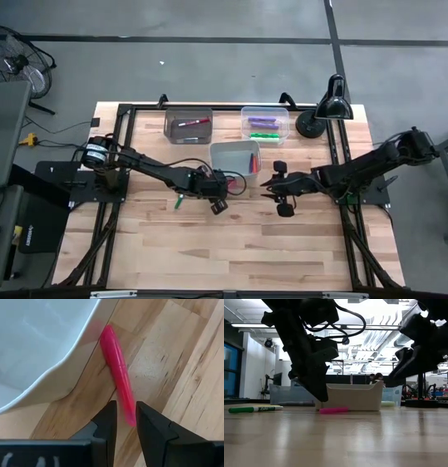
Which way and how far, horizontally and vertically, to line the fingers up with the pink marker seen at [118, 373]? Answer: Approximately 0.7 centimetres to the left and 1.7 centimetres up.
how much further forward from fingertips to the pink marker seen at [118, 373] Answer: I'd say 3.0 centimetres.
